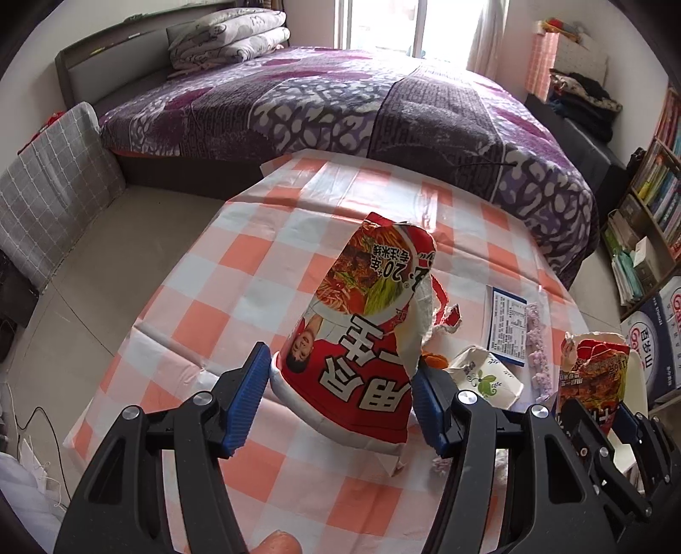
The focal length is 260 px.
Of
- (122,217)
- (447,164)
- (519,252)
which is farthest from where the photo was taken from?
(122,217)

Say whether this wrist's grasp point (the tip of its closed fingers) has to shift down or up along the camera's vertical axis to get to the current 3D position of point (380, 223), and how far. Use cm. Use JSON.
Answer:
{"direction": "up", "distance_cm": 5.6}

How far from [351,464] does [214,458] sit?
0.19 m

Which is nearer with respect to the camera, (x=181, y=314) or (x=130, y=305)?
(x=181, y=314)

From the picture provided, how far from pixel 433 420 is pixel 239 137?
0.67 metres

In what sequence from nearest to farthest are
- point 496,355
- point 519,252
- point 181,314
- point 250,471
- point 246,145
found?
point 250,471
point 496,355
point 181,314
point 519,252
point 246,145

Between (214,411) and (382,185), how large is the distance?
16.00 inches

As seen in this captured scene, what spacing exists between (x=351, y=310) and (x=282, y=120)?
54.5cm

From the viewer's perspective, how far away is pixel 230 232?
0.34m

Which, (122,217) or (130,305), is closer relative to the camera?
(130,305)

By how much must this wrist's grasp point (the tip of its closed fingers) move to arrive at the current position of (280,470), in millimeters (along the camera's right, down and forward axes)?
(-50, 135, 58)

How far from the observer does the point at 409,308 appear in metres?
0.08

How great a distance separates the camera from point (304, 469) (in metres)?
0.19

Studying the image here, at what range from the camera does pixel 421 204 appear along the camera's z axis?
0.38 metres

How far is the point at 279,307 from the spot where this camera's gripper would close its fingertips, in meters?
0.16

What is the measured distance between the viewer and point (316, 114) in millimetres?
462

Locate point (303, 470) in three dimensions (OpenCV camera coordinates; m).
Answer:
(-0.029, 0.169, 0.190)

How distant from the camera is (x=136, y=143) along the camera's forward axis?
24.91 inches

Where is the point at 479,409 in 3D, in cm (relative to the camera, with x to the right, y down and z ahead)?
(4.5, 4.0, 6.5)

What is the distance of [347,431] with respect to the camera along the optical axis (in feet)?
0.30

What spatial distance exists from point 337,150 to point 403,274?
49.0cm

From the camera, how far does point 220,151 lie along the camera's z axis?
576 mm

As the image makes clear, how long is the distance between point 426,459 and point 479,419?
0.19 metres

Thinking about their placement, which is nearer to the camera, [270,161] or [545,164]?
[545,164]

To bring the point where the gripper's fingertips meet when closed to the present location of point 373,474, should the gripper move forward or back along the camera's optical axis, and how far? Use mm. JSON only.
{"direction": "forward", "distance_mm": 59}

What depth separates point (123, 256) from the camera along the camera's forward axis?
0.67 m

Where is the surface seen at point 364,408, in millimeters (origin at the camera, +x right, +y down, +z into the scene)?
(11, 47, 90)
